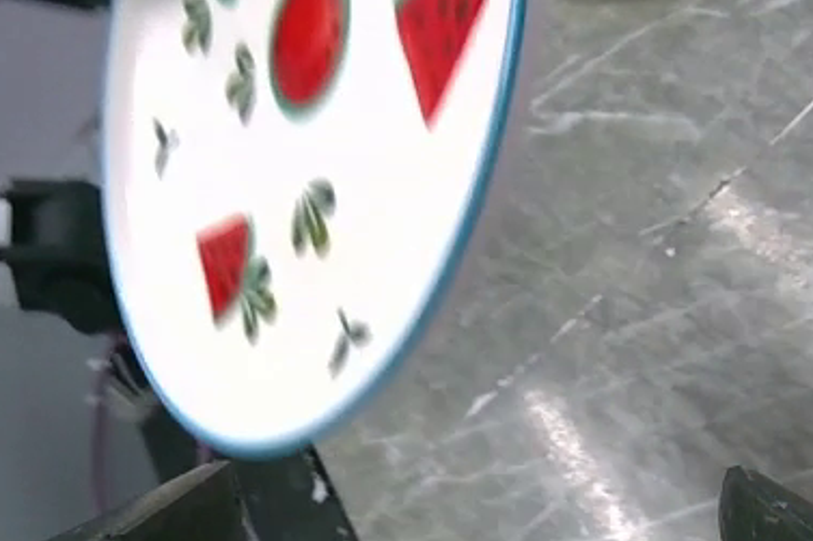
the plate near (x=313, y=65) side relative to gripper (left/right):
left
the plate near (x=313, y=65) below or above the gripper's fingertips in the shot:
above
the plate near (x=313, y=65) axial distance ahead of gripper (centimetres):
12
